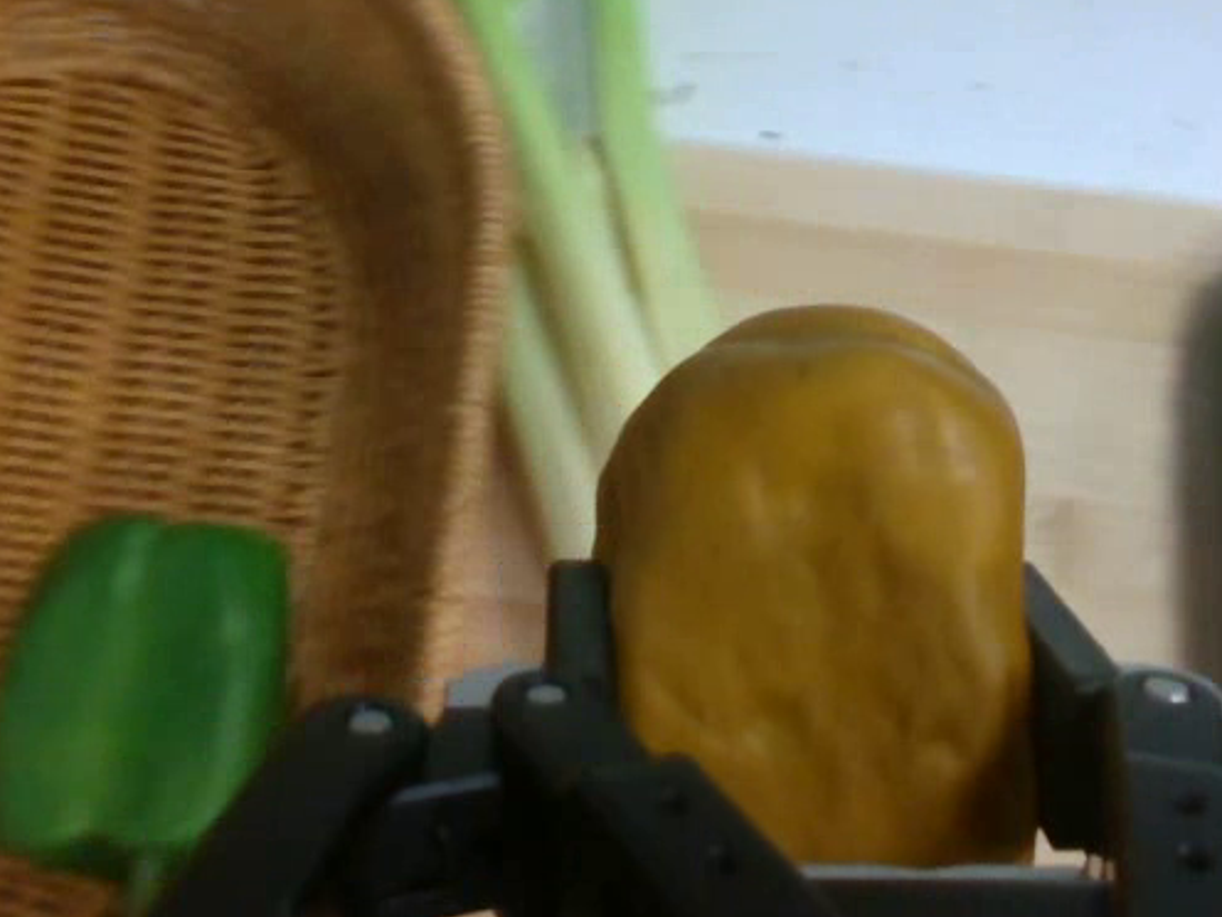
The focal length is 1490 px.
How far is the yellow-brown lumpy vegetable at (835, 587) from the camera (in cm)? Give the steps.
Physical size ≈ 4.1 cm
Endpoints: (613, 594), (1022, 582)
Size in the image = sqrt((1022 - 613)^2 + (594 - 582)^2) = 409 px
Distance = focal length * physical size / size in the image = 1490 * 4.1 / 409 = 14.9 cm
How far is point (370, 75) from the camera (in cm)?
39.6
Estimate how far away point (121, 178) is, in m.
0.429
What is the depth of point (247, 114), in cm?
43.4
